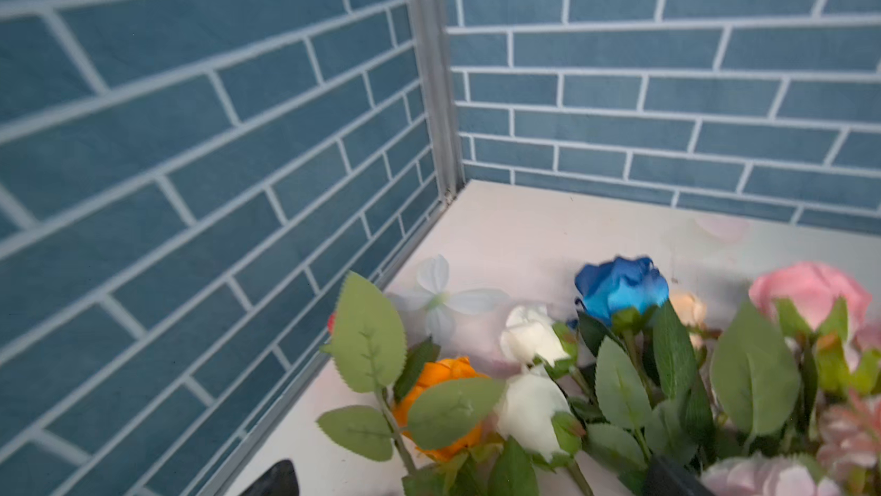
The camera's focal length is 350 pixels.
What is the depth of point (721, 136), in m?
0.397
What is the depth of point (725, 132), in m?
0.395
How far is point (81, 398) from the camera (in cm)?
21.3
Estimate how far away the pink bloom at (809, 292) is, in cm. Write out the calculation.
Actual span: about 4.0 cm
Endpoints: (804, 319), (817, 262)
Span in pixels = sqrt((817 - 804)^2 + (319 - 262)^2) = 58 px
Depth = focal length * actual span / span in pixels = 350 * 4.0 / 58 = 24.1 cm
